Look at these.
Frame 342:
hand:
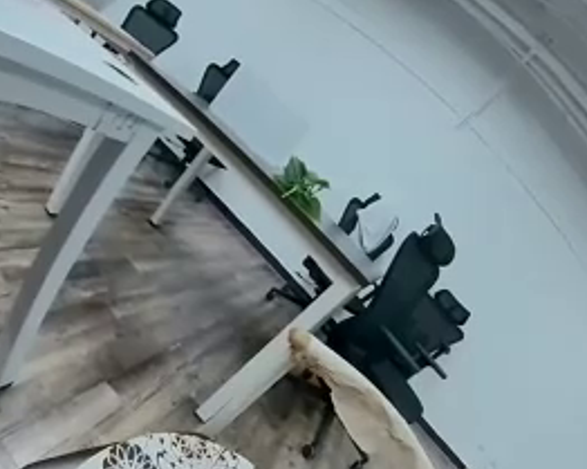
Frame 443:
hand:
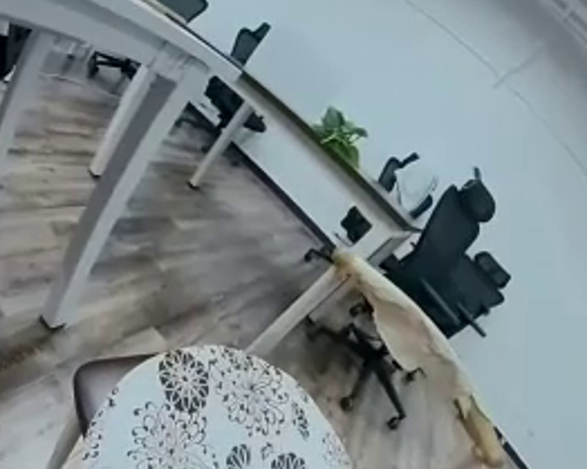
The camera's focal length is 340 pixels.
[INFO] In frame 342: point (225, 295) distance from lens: 1.97m
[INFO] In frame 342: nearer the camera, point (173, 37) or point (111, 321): point (111, 321)
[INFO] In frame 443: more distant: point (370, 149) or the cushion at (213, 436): point (370, 149)
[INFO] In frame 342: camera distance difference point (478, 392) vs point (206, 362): 1.27m
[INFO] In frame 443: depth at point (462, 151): 2.74m
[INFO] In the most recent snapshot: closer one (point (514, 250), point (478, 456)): point (478, 456)
